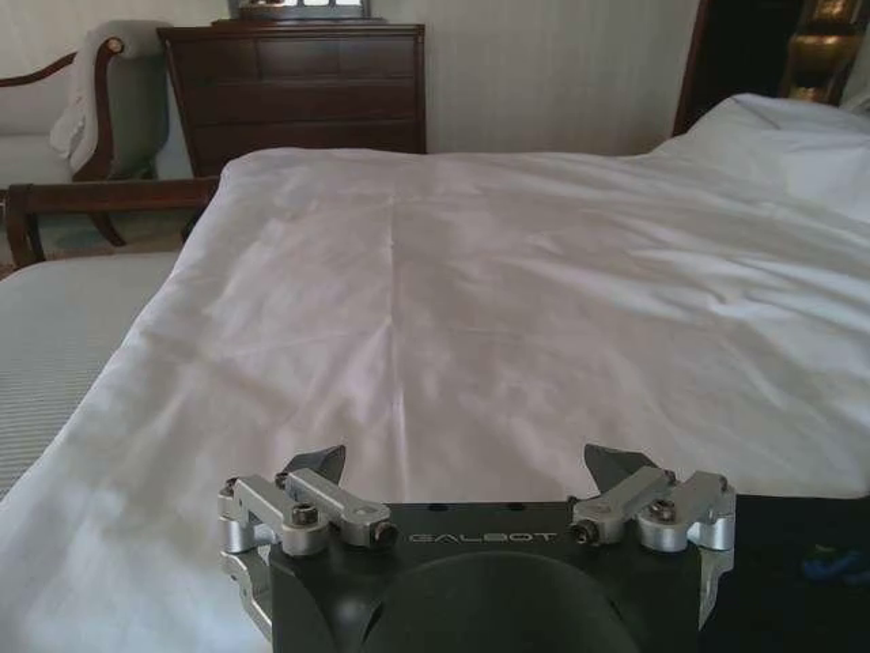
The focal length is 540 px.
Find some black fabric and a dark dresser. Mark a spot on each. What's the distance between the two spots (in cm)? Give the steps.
Black fabric: at (771, 608), depth ≈ 29.6 cm
Dark dresser: at (261, 85), depth ≈ 239.7 cm
Difference in the image plane ≈ 160.9 cm
Depth difference = 239.7 - 29.6 = 210.1 cm
Straight-line distance = √(difference in the image plane² + depth difference²) = √(160.9² + 210.1²) = 264.6 cm
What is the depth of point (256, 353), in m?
0.529
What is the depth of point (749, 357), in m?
0.508
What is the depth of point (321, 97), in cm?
245.8
